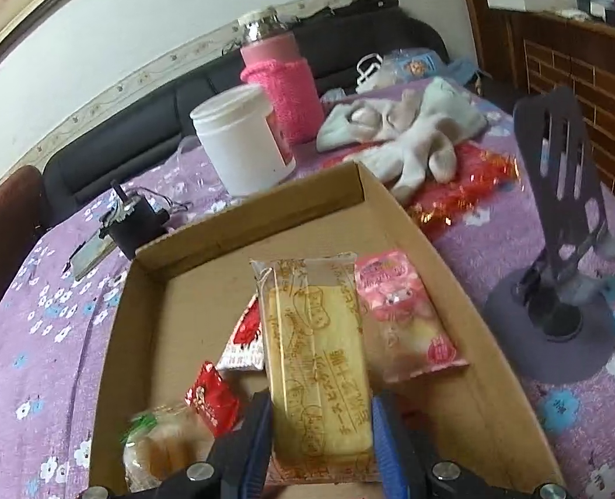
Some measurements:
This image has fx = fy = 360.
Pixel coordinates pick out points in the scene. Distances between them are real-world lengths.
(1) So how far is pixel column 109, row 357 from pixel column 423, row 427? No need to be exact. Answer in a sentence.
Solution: The distance of pixel column 109, row 357 from pixel column 423, row 427 is about 20 centimetres.
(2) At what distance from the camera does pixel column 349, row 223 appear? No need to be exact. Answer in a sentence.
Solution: From where the picture was taken, pixel column 349, row 223 is about 28 centimetres away.
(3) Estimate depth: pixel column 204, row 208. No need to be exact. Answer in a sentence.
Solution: Pixel column 204, row 208 has a depth from the camera of 40 centimetres.
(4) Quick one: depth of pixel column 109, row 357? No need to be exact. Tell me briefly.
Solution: The camera depth at pixel column 109, row 357 is 21 centimetres.
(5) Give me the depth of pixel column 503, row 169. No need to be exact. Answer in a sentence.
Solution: The picture puts pixel column 503, row 169 at a depth of 24 centimetres.
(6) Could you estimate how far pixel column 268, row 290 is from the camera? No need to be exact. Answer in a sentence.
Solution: The distance from the camera to pixel column 268, row 290 is 13 centimetres.
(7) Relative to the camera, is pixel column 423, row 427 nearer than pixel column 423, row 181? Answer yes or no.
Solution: Yes
